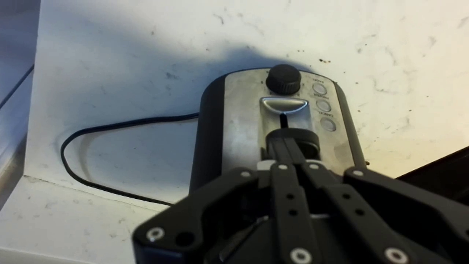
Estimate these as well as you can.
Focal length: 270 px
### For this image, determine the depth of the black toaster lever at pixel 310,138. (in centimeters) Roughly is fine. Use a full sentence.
Along the camera's viewing axis, the black toaster lever at pixel 310,138 is 18 cm out.

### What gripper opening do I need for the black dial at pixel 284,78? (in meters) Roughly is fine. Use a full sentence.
A grasp on the black dial at pixel 284,78 requires a jaw opening of about 0.03 m.

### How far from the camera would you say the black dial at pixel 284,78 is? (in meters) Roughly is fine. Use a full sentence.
The distance from the camera to the black dial at pixel 284,78 is 0.22 m.

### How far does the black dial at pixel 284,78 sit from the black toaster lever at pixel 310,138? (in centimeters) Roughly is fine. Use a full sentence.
The actual distance between the black toaster lever at pixel 310,138 and the black dial at pixel 284,78 is close to 6 cm.

